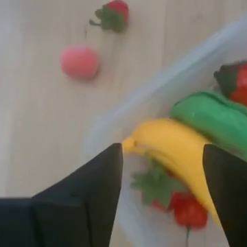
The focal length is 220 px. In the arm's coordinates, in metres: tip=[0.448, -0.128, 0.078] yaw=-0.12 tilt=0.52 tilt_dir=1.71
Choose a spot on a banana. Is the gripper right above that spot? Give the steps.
Banana: pixel (175, 154)
Where the gripper would land: (164, 159)
Offset right in the image ≈ 0.008 m
Offset up in the image ≈ 0.003 m
Image right, in the arm's axes = (cos(yaw), sin(yaw)) = (cos(-0.12), sin(-0.12)) = (0.993, -0.120)
Image up, in the arm's axes = (-sin(yaw), cos(yaw)) = (0.120, 0.993)
Move = offset right * image right + offset up * image up = 0.008 * (0.993, -0.120) + 0.003 * (0.120, 0.993) = (0.008, 0.002) m
Goal = tip + move = (0.448, -0.128) + (0.008, 0.002) = (0.456, -0.126) m
Length of the move = sqrt(0.008^2 + 0.002^2) = 0.008 m
Lined up (within 0.02 m)? 0.008 < 0.02, so yes
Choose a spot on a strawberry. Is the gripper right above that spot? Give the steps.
Strawberry: pixel (156, 184)
Where the gripper would land: (164, 159)
Offset right in the image ≈ -0.006 m
Offset up in the image ≈ -0.018 m
Image right, in the arm's axes = (cos(yaw), sin(yaw)) = (cos(-0.12), sin(-0.12)) = (0.993, -0.120)
Image up, in the arm's axes = (-sin(yaw), cos(yaw)) = (0.120, 0.993)
Move = offset right * image right + offset up * image up = -0.006 * (0.993, -0.120) + (-0.018) * (0.120, 0.993) = (-0.008, -0.017) m
Goal = tip + move = (0.448, -0.128) + (-0.008, -0.017) = (0.440, -0.145) m
Length of the move = sqrt((-0.008)^2 + (-0.017)^2) = 0.019 m
Lined up (within 0.02 m)? 0.019 < 0.02, so yes
